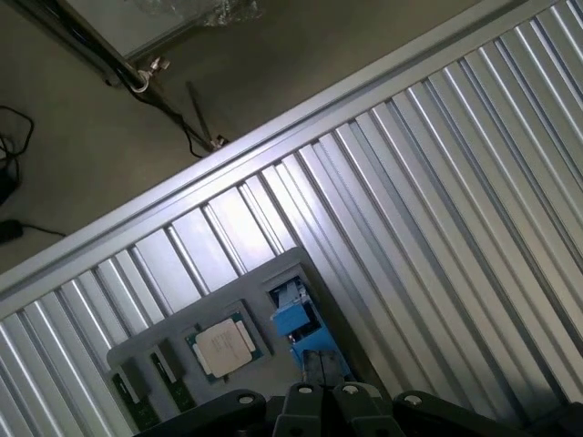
Looking at pixel (379,42) and pixel (433,179), the camera sits closer to pixel (433,179).
Taking depth into account, pixel (525,98) and pixel (433,179) are 118 millimeters apart.
The camera sees pixel (215,350) at a depth of 305 millimeters.
The estimated depth of pixel (283,381) from the camera is 319 millimeters.
